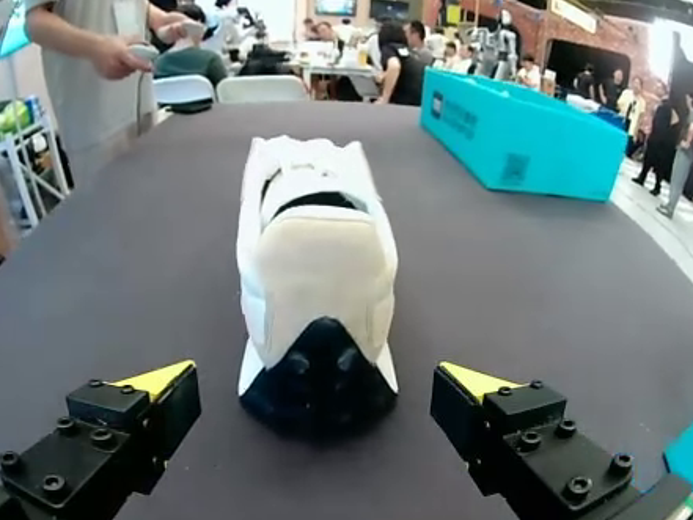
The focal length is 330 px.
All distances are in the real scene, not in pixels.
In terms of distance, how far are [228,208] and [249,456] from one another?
0.28m

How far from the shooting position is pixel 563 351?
221mm

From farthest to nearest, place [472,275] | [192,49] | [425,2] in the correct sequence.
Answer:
1. [425,2]
2. [192,49]
3. [472,275]

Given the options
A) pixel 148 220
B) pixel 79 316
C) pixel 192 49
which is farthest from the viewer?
pixel 192 49

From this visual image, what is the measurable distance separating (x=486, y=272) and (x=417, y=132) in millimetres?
469

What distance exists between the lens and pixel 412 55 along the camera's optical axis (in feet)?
5.86

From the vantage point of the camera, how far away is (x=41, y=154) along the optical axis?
1437 mm

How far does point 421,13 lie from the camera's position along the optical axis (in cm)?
489.7

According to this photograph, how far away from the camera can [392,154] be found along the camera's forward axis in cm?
53.3

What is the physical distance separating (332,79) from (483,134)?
2.68 metres

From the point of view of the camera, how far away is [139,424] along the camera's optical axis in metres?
0.06

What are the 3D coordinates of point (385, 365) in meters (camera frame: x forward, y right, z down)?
(0.189, 0.024, 0.062)

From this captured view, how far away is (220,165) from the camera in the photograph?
459mm

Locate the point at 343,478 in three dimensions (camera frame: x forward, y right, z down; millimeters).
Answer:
(148, 1, 115)

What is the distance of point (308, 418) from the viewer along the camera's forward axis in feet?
0.57

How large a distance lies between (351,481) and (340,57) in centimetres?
289.7

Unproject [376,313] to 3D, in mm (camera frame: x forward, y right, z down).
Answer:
(135, 12, 22)

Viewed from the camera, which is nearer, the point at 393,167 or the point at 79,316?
the point at 79,316

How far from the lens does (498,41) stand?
3.42 meters

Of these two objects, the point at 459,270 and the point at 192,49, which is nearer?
the point at 459,270

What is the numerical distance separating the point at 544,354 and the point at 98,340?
0.34 metres

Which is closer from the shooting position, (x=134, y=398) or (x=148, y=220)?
(x=134, y=398)

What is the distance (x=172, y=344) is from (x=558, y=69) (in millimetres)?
6569
